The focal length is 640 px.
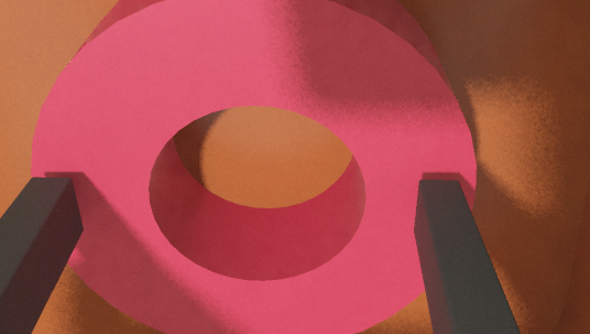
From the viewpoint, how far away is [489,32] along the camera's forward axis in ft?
0.327

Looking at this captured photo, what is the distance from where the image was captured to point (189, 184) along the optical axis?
0.373 ft

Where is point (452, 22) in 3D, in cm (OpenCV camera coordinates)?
(2.5, -2.3, 9.9)

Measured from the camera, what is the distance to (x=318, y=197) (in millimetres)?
117

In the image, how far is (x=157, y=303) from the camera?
0.107m

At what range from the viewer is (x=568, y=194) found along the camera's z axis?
0.385 ft

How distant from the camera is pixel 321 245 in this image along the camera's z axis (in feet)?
0.347

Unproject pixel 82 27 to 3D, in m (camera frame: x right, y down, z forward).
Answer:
(-0.033, -0.022, 0.101)

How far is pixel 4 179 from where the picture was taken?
11.7cm

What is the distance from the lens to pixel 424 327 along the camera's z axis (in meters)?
0.137
